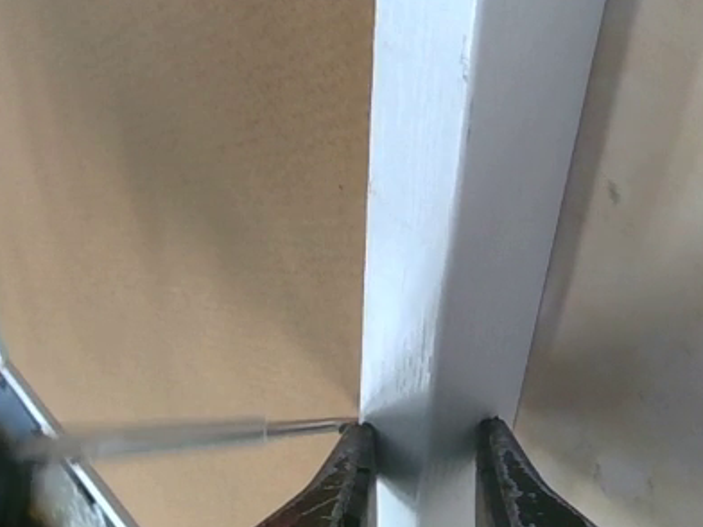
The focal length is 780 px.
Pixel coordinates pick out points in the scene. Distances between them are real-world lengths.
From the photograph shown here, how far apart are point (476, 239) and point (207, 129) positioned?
0.097 metres

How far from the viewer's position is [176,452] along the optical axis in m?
0.285

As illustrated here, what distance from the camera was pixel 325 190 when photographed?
158mm

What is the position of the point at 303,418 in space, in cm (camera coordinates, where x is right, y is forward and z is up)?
(-1.2, 19.9, -4.0)

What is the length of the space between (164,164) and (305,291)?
6.5cm

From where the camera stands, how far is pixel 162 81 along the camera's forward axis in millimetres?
203

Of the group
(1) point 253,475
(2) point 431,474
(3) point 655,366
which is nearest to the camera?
(3) point 655,366

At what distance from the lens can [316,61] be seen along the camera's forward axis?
147mm

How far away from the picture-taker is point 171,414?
28.4 centimetres

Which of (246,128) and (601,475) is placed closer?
(601,475)

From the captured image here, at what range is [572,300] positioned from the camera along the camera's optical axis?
4.98 inches

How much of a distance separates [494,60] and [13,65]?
246mm

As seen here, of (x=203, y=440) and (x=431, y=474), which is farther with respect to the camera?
(x=203, y=440)

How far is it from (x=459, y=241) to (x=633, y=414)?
0.144 feet

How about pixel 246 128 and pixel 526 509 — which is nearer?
pixel 526 509

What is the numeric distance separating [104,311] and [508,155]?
23.0 centimetres

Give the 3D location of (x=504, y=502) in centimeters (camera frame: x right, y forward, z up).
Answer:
(2.0, 9.6, -3.1)

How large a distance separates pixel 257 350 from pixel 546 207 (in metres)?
0.108

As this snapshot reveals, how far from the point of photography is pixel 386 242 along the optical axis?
125 mm

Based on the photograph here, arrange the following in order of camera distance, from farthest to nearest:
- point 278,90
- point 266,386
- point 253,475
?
point 253,475, point 266,386, point 278,90

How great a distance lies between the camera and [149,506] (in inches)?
13.71

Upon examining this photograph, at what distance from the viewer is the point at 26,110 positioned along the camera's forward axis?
304 mm

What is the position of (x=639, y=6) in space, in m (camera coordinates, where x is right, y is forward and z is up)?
(0.038, 0.100, 0.034)
